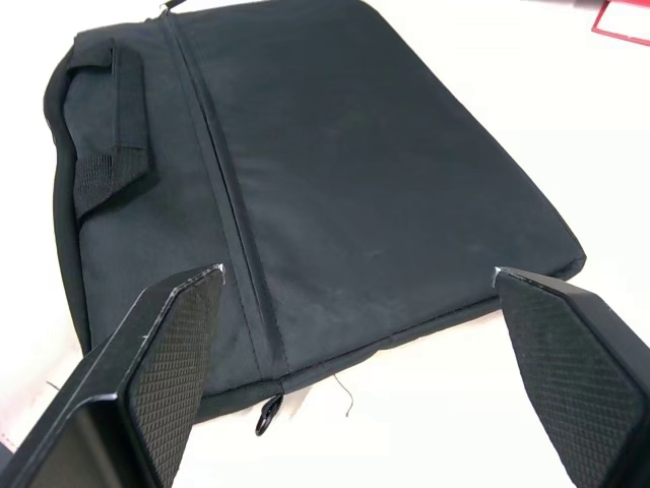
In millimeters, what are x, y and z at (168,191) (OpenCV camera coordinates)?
(-92, -30, 232)

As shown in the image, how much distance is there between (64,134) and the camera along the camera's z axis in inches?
10.16

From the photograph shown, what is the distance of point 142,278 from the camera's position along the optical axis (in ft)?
0.664

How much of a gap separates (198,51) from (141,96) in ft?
0.245

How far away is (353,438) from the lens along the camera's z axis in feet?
0.601

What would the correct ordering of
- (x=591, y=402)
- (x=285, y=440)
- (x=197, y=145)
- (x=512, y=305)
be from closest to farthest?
(x=591, y=402)
(x=512, y=305)
(x=285, y=440)
(x=197, y=145)

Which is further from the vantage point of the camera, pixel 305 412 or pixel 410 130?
pixel 410 130

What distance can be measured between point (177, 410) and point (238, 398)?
11.6cm

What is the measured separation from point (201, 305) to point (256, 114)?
21.5 cm

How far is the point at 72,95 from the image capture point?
0.285m

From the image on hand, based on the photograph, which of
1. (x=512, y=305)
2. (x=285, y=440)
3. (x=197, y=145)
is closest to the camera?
(x=512, y=305)

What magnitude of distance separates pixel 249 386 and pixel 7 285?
16.9 centimetres

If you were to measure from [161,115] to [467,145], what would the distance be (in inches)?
8.25

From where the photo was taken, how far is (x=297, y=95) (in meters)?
0.289

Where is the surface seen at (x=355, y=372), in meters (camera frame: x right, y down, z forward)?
(0.015, 0.066, 0.201)

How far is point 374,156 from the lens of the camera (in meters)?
0.252

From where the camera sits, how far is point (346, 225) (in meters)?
0.220

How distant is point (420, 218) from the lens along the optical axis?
8.80 inches

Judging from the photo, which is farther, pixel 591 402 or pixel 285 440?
pixel 285 440

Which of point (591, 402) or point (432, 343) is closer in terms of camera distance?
point (591, 402)

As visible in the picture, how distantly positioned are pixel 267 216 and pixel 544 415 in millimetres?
169

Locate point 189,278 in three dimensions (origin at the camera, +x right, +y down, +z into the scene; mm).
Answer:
(-30, 8, 86)

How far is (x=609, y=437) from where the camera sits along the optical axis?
2.45 inches
